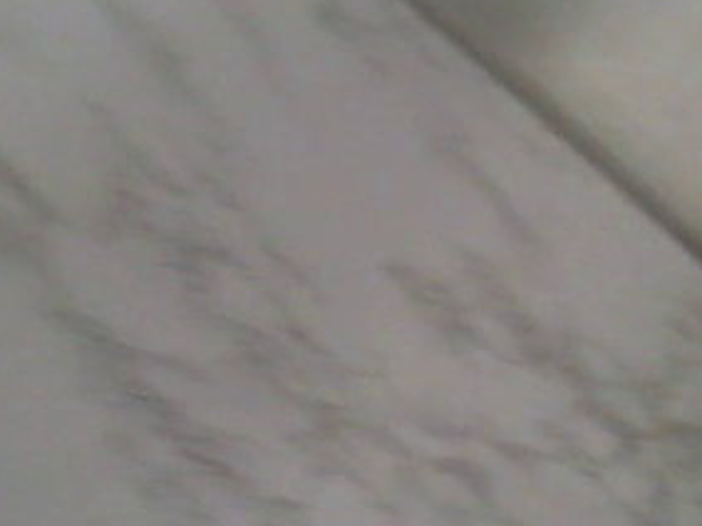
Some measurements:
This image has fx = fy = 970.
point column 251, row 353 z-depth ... 14.8in
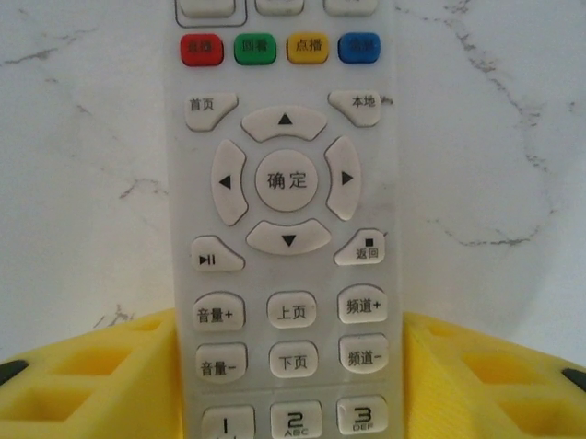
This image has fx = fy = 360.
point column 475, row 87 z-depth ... 3.6in
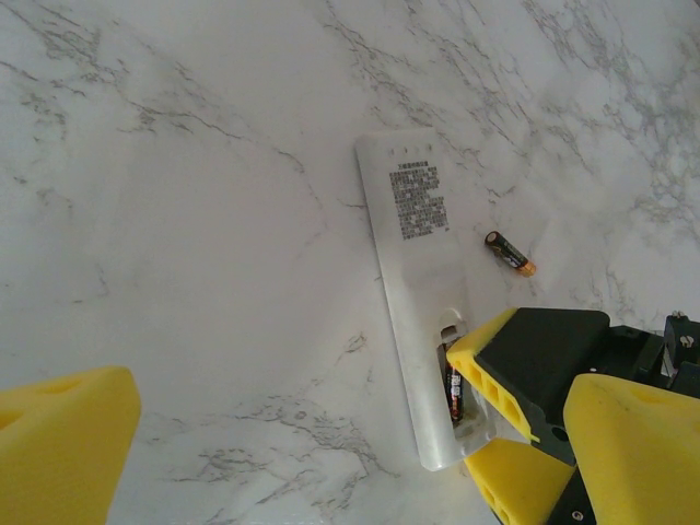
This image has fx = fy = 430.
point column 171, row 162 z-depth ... 7.0in
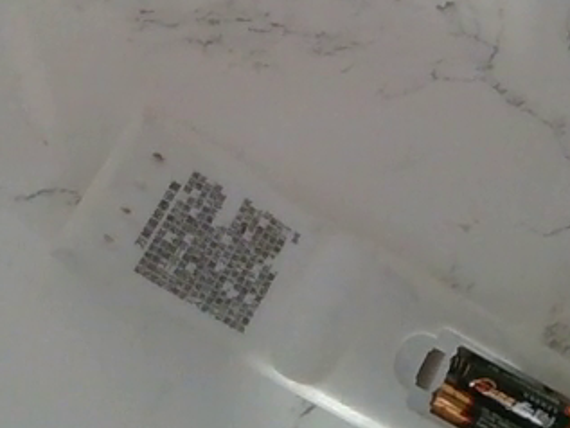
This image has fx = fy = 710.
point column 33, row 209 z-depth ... 7.9in
